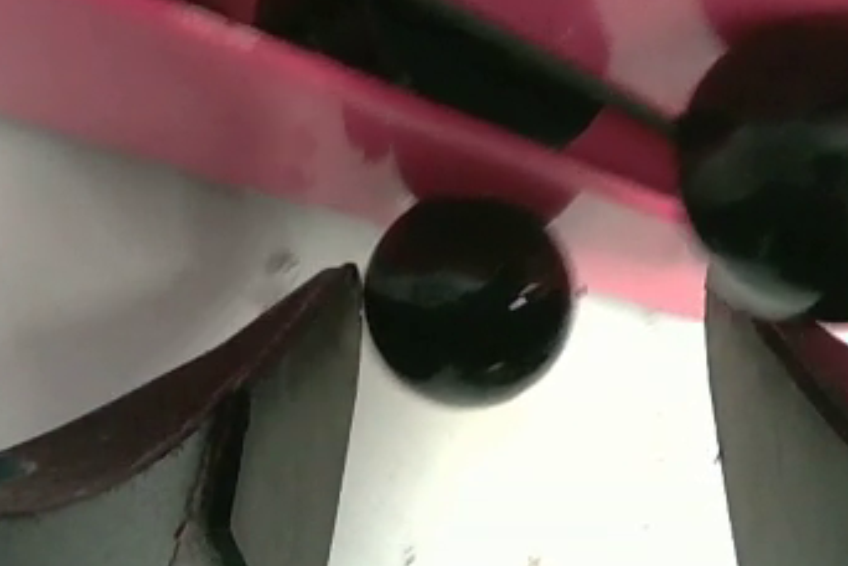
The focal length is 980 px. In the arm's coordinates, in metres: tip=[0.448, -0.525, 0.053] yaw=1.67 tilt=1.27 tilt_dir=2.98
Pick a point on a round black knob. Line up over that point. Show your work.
Round black knob: pixel (829, 145)
Where the gripper would land: (531, 289)
Error right in the image ≈ -0.020 m, after correcting for the viewing angle (in raw pixels, the point is right of the landing spot)
Error up in the image ≈ 0.001 m
Image right, in the arm's axes = (cos(yaw), sin(yaw)) = (cos(1.67), sin(1.67)) = (-0.099, 0.995)
Image up, in the arm's axes = (-sin(yaw), cos(yaw)) = (-0.995, -0.099)
Move = error right × image right + error up × image up = -0.020 × (-0.099, 0.995) + 0.001 × (-0.995, -0.099) = (0.001, -0.020) m
Goal = tip + move = (0.448, -0.525) + (0.001, -0.020) = (0.449, -0.545) m
Distance to move = √(0.001² + (-0.020)²) = 0.02002 m
Lined up already (within 0.02 m)? 0.02002 ≥ 0.02, so no
